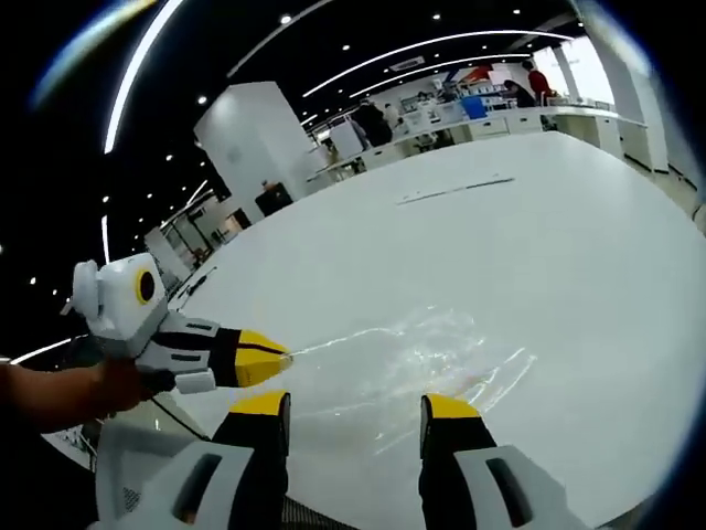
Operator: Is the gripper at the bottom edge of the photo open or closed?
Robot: It is open.
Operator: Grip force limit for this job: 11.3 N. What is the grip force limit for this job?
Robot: The grip force limit is 11.3 N.
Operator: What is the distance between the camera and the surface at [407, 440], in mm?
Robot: 153
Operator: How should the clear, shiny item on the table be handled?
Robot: Pinch it gently by an edge and lift slowly, since it looks thin and flexible.
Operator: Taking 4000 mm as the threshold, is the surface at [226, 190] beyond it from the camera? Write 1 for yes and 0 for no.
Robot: 0
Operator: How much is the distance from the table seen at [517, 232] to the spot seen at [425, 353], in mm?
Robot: 226
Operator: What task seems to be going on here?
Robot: Two hand-held grippers seem to be handling a thin, clear plastic-like item on a white table.
